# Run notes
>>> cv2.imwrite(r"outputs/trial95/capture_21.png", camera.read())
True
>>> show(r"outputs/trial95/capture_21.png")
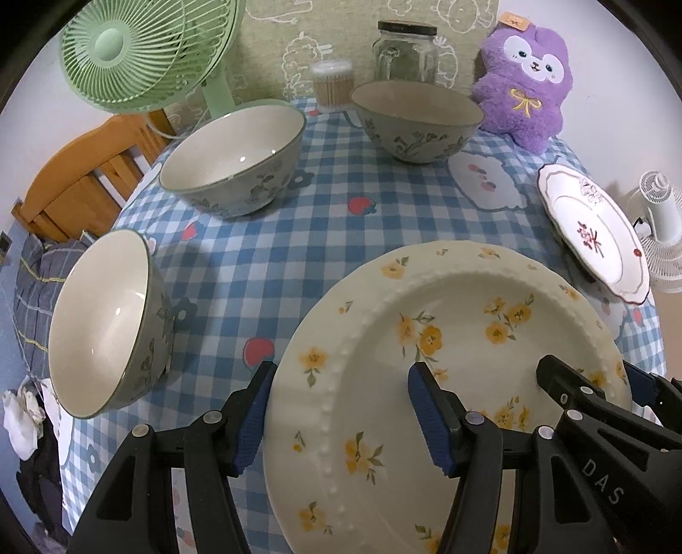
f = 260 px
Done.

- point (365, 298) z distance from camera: 11.9 centimeters
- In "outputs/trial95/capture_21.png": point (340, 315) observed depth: 11.6 centimeters
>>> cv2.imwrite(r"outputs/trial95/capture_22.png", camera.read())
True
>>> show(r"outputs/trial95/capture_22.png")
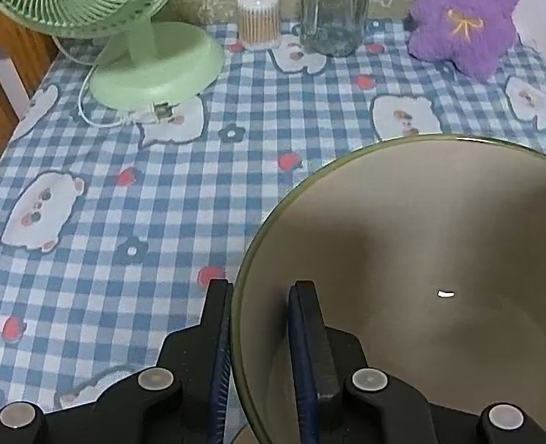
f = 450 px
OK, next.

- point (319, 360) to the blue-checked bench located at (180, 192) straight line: 35.0 centimeters
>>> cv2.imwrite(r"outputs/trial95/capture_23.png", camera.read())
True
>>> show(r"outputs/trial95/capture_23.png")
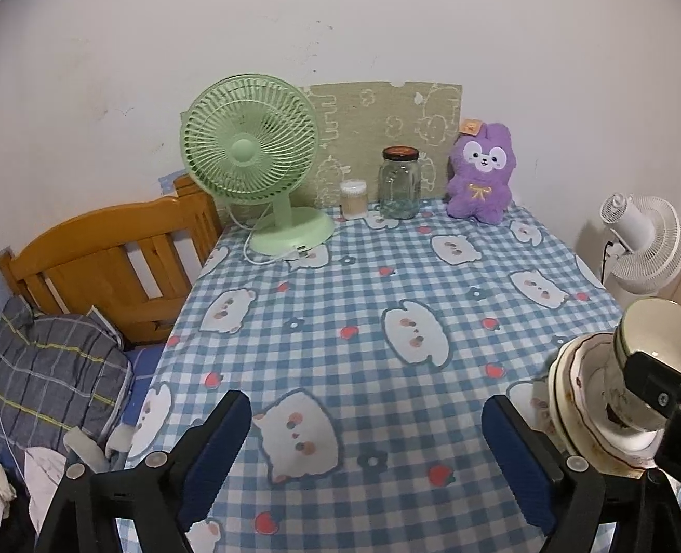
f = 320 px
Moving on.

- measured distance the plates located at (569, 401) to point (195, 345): 44.9 centimeters
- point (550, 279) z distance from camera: 45.0 centimeters
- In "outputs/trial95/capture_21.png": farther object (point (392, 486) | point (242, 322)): Point (242, 322)
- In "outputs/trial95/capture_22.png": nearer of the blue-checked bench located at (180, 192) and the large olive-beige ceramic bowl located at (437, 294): The large olive-beige ceramic bowl
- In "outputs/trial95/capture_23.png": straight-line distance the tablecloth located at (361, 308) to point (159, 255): 58.7 centimeters
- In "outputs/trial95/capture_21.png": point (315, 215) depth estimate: 21.1 centimeters
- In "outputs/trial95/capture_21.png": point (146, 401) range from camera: 14.8 centimeters
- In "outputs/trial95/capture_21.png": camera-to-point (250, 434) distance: 7.8 centimeters
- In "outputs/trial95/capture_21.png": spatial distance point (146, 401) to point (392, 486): 18.3 centimeters
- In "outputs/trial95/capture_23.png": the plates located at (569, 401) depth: 22.6 centimeters
